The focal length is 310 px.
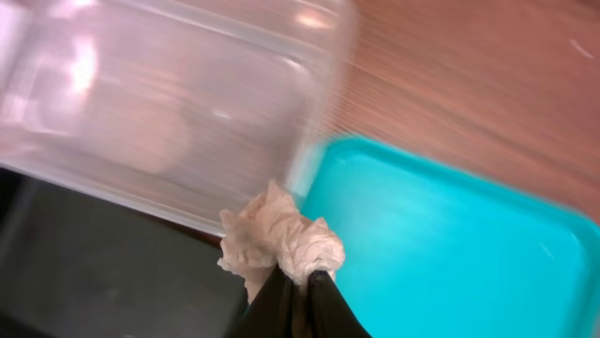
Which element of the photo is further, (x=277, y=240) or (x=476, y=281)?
(x=476, y=281)

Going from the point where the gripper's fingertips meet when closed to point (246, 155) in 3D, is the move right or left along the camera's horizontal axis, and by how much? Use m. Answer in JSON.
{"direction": "left", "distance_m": 0.054}

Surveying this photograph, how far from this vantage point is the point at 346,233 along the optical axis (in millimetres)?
302

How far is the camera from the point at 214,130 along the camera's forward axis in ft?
1.013

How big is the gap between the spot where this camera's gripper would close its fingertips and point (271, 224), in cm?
1.9

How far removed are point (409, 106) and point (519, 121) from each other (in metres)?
0.114

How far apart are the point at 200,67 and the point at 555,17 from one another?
14.59 inches

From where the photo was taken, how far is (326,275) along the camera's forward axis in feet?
0.271

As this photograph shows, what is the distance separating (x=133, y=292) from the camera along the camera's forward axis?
30.0 cm

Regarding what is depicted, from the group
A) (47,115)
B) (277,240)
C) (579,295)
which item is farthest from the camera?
(47,115)

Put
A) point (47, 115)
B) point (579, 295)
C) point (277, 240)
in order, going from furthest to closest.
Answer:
1. point (47, 115)
2. point (579, 295)
3. point (277, 240)

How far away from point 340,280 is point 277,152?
141mm

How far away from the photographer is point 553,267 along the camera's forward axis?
0.297m

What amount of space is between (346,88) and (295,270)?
258mm

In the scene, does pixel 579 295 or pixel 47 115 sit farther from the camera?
pixel 47 115

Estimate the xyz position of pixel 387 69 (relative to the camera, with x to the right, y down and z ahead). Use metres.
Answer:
(0.089, -0.103, 0.312)

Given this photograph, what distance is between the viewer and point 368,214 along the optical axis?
0.994 feet

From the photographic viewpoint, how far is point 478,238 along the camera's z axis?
0.300m

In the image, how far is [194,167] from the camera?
0.306m

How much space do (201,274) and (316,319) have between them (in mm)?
264

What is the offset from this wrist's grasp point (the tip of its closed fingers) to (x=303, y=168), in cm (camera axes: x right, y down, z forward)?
(0.3, -3.5, 20.8)

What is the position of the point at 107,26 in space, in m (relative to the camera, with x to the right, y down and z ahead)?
(-0.203, -0.150, 0.316)

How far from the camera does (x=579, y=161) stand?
30.5cm

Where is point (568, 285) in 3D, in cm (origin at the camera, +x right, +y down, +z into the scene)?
(26.1, 11.3, 29.4)

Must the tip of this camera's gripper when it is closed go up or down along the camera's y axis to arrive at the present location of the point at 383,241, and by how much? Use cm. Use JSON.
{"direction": "down", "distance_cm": 3.7}

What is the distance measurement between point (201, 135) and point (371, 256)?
0.687 ft
